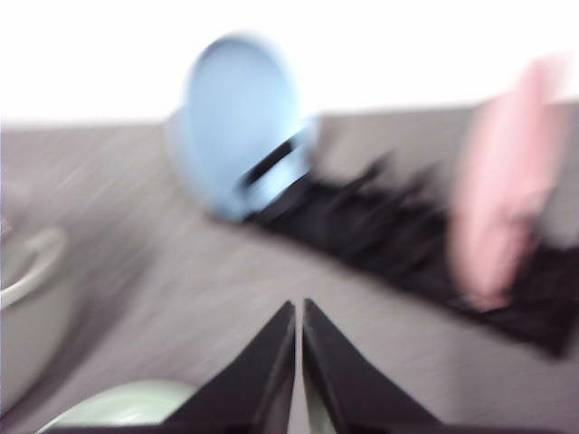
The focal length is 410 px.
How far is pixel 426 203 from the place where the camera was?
0.469m

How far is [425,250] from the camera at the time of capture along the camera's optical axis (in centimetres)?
41.6

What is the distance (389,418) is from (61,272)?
37.4 centimetres

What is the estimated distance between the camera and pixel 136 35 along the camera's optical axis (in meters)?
0.707

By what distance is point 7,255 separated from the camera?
0.313 meters

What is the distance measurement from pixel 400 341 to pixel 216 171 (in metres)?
0.259

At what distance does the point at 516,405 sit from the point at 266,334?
290mm

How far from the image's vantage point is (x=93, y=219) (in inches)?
22.11

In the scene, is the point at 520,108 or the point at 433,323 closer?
the point at 520,108

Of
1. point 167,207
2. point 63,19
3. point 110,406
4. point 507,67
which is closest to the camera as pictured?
point 110,406

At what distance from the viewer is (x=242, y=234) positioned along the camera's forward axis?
0.498 metres

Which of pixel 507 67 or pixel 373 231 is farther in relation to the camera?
pixel 507 67

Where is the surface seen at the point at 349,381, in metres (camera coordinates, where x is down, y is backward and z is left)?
(0.032, -0.079, -0.010)

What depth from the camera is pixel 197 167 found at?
426 mm

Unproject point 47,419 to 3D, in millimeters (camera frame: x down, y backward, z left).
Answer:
(171, -345, 211)

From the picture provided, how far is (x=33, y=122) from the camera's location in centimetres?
85.4

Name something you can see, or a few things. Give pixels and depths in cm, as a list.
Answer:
- blue plate [240,117]: 48.2 cm

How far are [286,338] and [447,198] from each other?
436 millimetres
